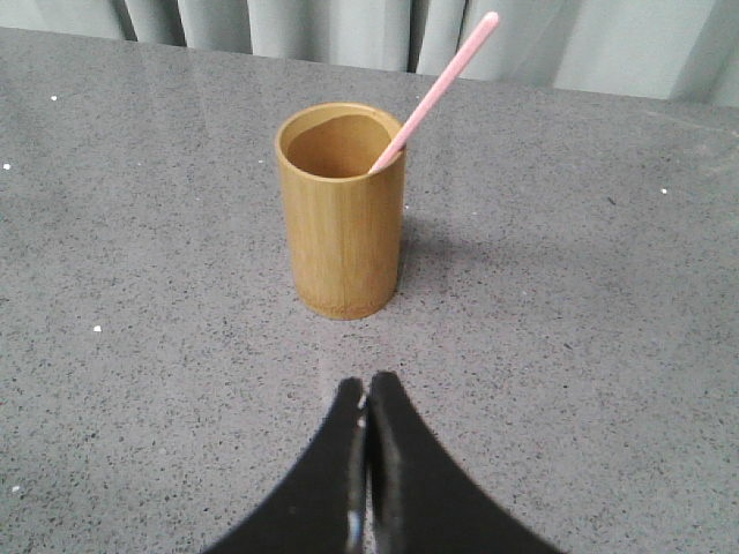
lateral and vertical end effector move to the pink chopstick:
Right 54mm and up 82mm
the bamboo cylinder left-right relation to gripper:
Left
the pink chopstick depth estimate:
270mm
